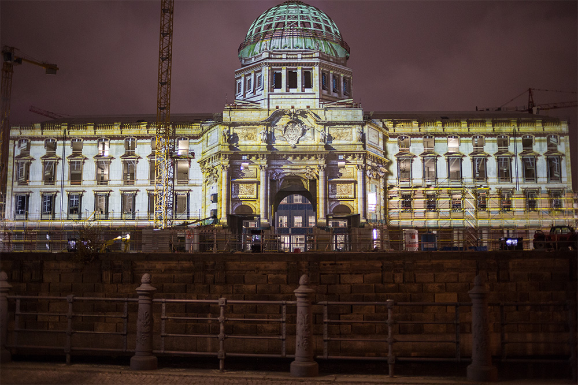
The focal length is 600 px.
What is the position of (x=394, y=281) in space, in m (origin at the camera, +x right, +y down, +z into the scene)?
(4.59, 3.88, 26.19)

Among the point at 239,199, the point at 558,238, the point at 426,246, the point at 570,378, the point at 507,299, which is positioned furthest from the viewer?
the point at 239,199

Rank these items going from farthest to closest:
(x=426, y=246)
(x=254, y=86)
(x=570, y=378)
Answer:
(x=254, y=86)
(x=426, y=246)
(x=570, y=378)

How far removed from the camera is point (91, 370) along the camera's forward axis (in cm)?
1384

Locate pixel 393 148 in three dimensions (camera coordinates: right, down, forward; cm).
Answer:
(1154, -483, 6612)

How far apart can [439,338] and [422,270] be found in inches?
116

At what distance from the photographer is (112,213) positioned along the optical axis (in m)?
65.7

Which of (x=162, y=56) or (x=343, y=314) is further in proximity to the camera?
(x=162, y=56)

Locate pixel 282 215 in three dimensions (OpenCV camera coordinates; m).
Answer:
(-0.72, 2.51, 65.25)

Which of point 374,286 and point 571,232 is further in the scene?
point 571,232

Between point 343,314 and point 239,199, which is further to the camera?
point 239,199

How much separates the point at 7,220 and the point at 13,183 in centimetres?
465

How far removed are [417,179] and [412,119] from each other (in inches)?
267

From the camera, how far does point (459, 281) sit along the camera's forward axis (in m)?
26.2

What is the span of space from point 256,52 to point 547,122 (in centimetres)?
3455

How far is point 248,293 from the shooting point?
26.2 meters

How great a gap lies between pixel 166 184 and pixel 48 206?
44.6ft

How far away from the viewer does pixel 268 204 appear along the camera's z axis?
58781 mm

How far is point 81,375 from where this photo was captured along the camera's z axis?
44.4 ft

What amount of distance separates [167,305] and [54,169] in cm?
4619

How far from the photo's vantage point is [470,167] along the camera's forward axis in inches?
2596

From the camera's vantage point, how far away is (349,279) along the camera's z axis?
86.5 ft

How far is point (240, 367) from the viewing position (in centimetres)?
2156
